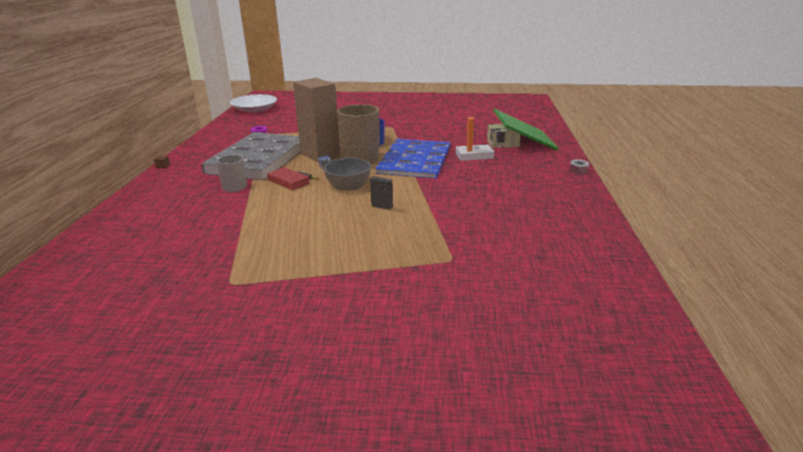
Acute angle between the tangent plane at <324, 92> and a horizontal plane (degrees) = 89
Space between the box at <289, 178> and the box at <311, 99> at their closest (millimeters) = 76
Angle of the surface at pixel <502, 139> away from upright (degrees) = 0
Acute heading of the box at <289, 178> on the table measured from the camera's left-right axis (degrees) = 41
